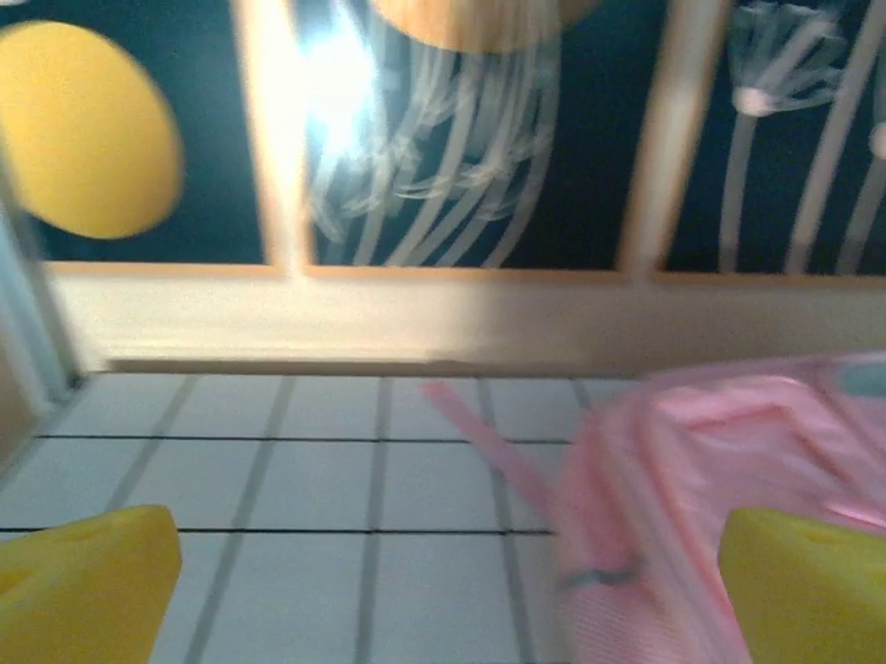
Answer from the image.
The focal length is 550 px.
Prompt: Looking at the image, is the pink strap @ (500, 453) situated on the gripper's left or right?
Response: right

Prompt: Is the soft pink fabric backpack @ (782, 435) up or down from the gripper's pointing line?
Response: down

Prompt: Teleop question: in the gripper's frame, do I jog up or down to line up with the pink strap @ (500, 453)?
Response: down

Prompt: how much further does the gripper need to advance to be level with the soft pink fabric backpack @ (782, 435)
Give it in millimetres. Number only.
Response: 195

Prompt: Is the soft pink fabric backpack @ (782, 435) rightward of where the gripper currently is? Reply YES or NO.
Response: YES

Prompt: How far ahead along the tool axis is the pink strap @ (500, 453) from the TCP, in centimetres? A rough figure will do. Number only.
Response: 32

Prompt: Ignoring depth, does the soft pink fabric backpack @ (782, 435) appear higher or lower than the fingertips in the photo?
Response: higher

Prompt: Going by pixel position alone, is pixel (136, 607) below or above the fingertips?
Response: below

